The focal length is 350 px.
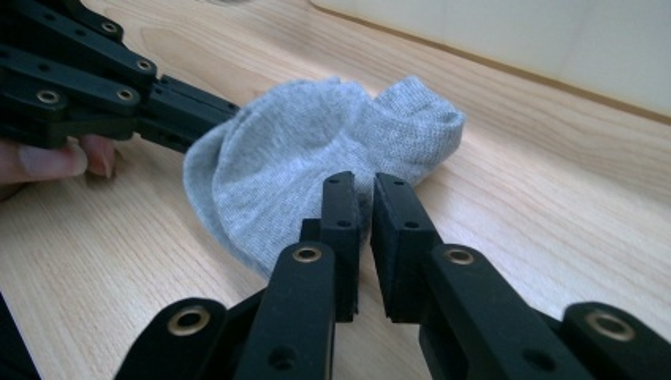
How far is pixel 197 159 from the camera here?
11.5 cm

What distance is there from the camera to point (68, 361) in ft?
0.385

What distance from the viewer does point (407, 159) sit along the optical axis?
10.2 cm

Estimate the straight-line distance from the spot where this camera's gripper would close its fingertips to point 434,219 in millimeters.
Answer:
33

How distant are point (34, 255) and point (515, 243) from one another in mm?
192

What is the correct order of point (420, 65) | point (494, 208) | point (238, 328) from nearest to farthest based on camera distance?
point (238, 328) < point (494, 208) < point (420, 65)

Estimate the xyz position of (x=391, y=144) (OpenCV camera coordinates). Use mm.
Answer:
(17, -13, 102)

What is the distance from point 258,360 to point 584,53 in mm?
161

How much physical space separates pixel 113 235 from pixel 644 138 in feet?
0.723

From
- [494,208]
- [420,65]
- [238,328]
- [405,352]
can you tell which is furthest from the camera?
[420,65]

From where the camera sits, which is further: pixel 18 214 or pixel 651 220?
pixel 18 214

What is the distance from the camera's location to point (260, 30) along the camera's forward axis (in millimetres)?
219

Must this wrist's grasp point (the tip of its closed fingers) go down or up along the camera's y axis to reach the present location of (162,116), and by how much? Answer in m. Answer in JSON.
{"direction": "up", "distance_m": 0.035}

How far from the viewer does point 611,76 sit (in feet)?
0.447

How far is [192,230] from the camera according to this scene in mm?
141

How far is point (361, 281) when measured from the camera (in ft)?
0.385

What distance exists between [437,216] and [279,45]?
144 millimetres

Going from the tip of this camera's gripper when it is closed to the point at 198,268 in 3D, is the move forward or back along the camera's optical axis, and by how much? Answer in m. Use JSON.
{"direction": "forward", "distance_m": 0.018}

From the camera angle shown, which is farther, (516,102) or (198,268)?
(516,102)

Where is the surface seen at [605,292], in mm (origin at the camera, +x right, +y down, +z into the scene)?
(84, 32, 106)

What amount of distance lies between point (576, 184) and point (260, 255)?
0.118 m

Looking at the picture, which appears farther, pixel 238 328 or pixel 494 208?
pixel 494 208

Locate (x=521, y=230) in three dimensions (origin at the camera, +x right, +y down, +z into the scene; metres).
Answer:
(0.066, 0.014, 0.121)

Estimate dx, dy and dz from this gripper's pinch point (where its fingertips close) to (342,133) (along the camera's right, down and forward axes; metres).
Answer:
(-0.006, -0.025, 0.000)

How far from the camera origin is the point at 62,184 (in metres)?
0.166

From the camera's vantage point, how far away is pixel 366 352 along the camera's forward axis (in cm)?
10.6

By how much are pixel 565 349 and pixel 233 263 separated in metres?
0.108
